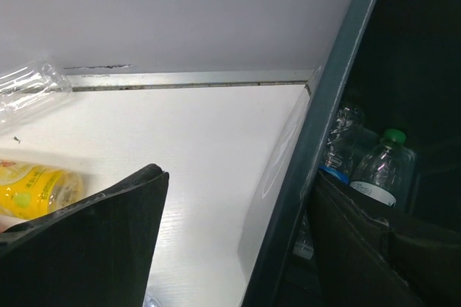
What side-to-side motion aligns the claw with the yellow bottle at column 21, row 190? Report lengths in centimetres. Tell me briefly.
From here, 24.7cm left.
What's the fingertip-to-target distance if the target is the green cap at column 393, row 134? Report lengths in centimetres. Tell me briefly.
Distance is 39.0cm.
Would the yellow bottle at column 21, row 190 remain out ahead of the end effector after it moves 20cm forward?
no
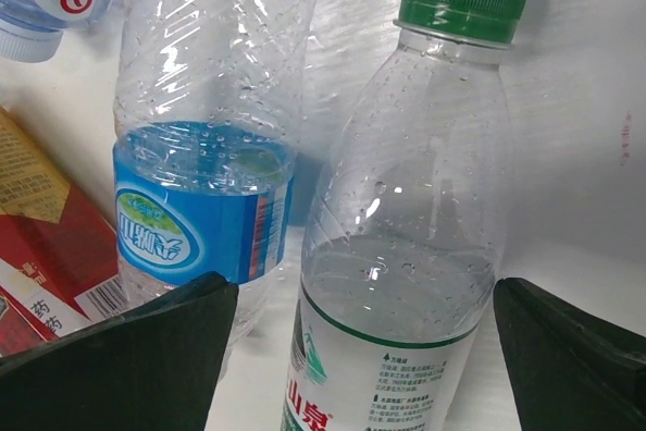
What side-to-side motion aligns the claw with the bottle at column 404, row 237? Report lengths in centimetres. Tell me briefly.
From here, 1.2cm right.
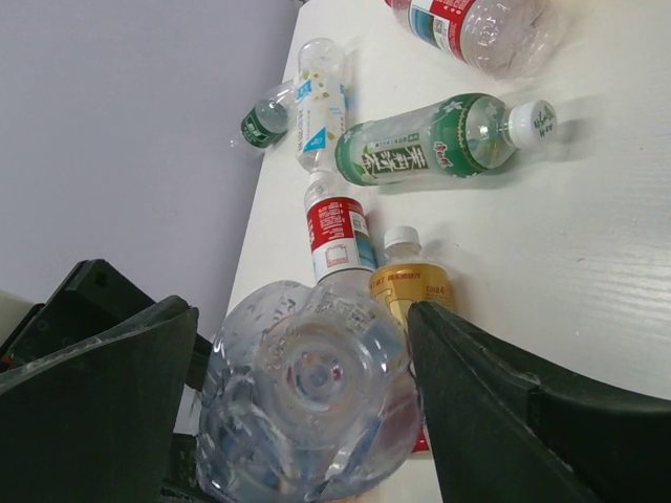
What side-to-side motion aligns the claw with the yellow bottle at column 408, row 282? Report lengths in centimetres. Tell me briefly.
From here, 7.9cm right.
